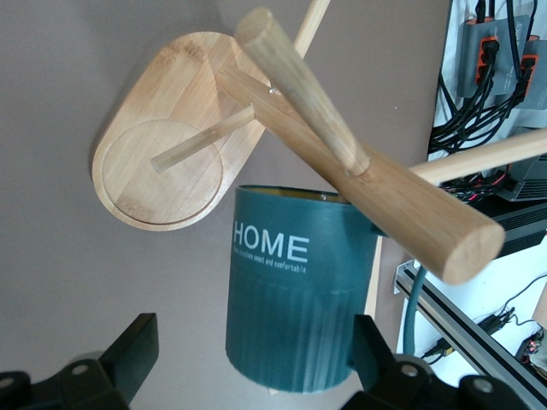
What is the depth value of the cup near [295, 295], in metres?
0.153 m.

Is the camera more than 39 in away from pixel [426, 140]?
No

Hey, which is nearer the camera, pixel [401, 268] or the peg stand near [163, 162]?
That would be the peg stand near [163, 162].

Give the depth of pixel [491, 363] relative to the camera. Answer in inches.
18.5 in, roughly.

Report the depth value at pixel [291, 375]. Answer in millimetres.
Roughly 160 mm.

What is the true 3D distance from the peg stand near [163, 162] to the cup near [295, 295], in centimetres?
11.3 cm

